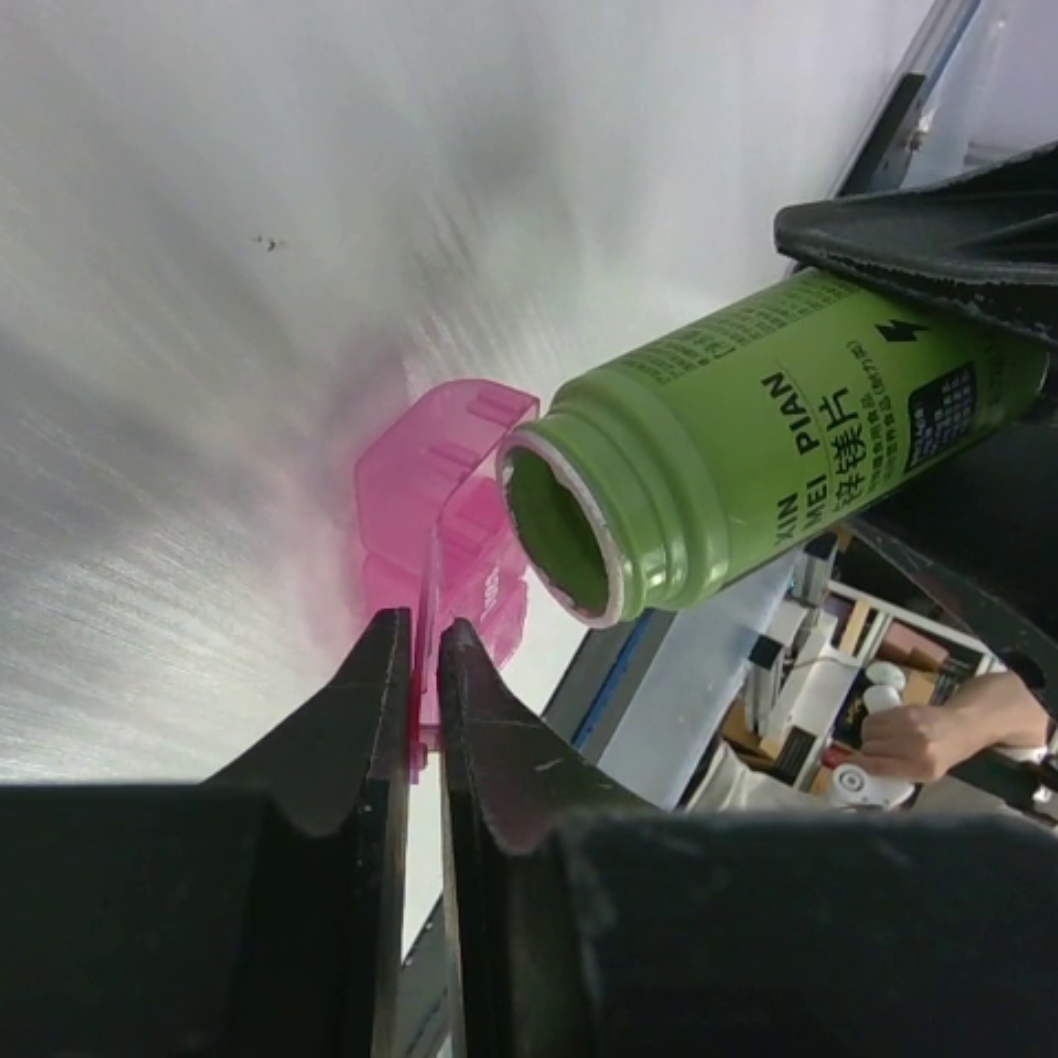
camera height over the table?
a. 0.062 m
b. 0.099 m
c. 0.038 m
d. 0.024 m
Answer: b
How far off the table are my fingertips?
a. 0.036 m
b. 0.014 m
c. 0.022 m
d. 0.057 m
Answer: a
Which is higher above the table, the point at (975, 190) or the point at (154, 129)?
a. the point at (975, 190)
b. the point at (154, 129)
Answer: a
